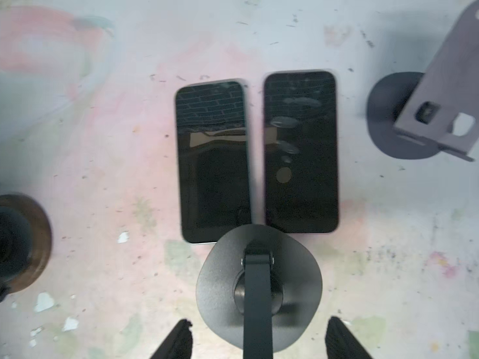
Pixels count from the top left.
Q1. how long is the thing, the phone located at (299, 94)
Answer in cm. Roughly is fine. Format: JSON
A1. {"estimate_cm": 15}

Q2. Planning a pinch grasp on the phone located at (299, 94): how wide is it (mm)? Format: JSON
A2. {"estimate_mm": 69}

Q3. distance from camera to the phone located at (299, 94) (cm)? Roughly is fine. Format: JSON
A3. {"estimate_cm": 21}

